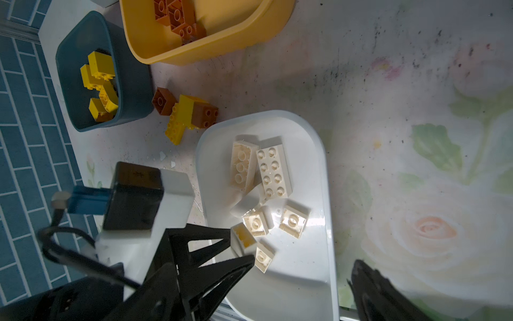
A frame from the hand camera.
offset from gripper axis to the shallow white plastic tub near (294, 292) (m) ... 0.051 right, 0.179 down
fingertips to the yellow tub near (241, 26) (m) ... 0.194
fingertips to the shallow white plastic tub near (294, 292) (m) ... 0.209
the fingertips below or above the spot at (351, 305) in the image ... above
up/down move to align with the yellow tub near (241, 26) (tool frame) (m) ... 0.123 up
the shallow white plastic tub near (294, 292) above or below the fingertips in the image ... below
